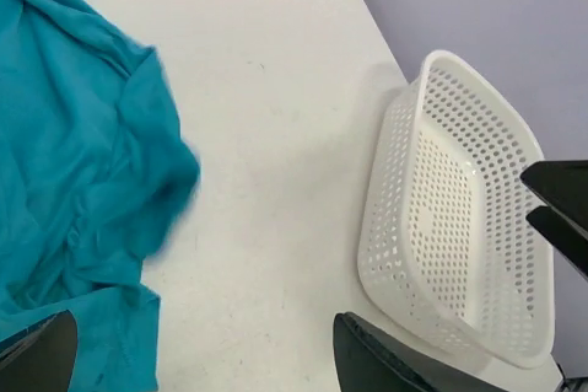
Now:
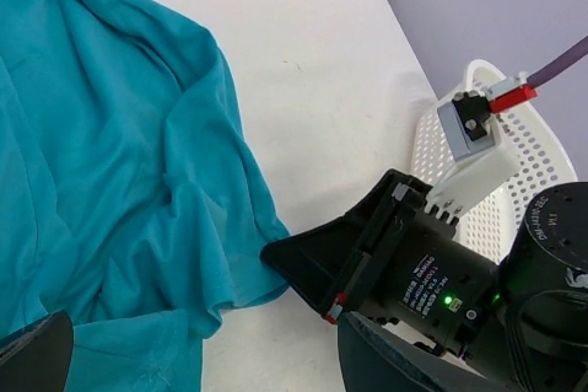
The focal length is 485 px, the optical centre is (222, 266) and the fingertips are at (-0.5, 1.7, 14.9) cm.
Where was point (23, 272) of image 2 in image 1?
out of view
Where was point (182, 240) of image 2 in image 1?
[133, 230]
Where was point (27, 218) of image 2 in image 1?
[0, 215]
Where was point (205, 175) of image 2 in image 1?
[151, 174]
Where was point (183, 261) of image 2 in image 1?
[134, 248]
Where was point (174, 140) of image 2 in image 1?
[130, 142]
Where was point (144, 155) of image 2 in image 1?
[106, 156]
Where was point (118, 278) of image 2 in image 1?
[79, 263]
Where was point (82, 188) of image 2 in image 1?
[50, 187]
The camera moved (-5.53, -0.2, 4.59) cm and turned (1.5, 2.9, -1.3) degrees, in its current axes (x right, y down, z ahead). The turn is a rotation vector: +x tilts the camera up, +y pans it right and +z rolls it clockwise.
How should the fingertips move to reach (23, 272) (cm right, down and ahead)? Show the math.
Match in image 1: out of view, so can't triangulate
Depth by eye ≈ 26.2 cm
Right of the camera = (x - centre x) · depth / focal length = (23 - 222) · 26.2 / 485 = -10.8 cm
Down from the camera = (y - centre y) · depth / focal length = (272 - 266) · 26.2 / 485 = 0.3 cm
From the fingertips = (right, down, depth) - fingertips = (-10.8, 0.3, 26.2) - (-0.5, 1.7, 14.9) = (-10.3, -1.4, 11.3) cm
Would the fingertips close on that exact spot? no
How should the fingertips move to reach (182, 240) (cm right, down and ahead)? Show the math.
Match in image 1: (133, 230)
Lens distortion: small
Without the rotation = (133, 230) rotated by (-1.5, -2.9, 1.3) degrees = (108, 240)
Shift in x = 108 - 182 = -74 px
Pixels from centre = 108 - 222 = -114 px
Depth = (focal length · move right - pixels from centre · move ahead) / shift = (485 · (-5.53) - (-114) · 4.59) / (-74) = (-2682.05 - (-523.26)) / (-74) = -2158.79 / (-74) = 29.2 cm
Right of the camera = (x - centre x) · depth / focal length = (182 - 222) · 29.2 / 485 = -2.4 cm
Down from the camera = (y - centre y) · depth / focal length = (240 - 266) · 29.2 / 485 = -1.6 cm
From the fingertips = (right, down, depth) - fingertips = (-2.4, -1.6, 29.2) - (-0.5, 1.7, 14.9) = (-1.9, -3.3, 14.3) cm
Would the fingertips close on that exact spot? no
